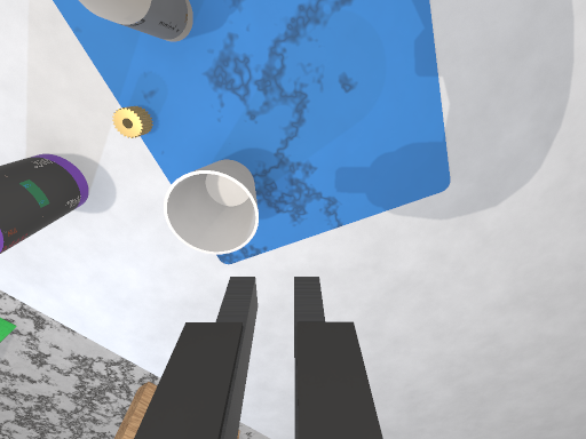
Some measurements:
Prompt: Between the gear at (x=136, y=117) and the cup at (x=213, y=207), what's closest to the camera?
Response: Of the two, the gear at (x=136, y=117) and the cup at (x=213, y=207), the one nearest the camera is the gear.

Prompt: whether point (x=104, y=199) is farther from the viewer than point (x=497, y=311)
Yes or no?
Response: No

Prompt: Is point (x=406, y=226) located more distant from the camera compared to point (x=250, y=404)? Yes or no?
Response: No

Prompt: Point (x=473, y=47) closer than 0.1 meters to the lens? Yes or no?
Response: No

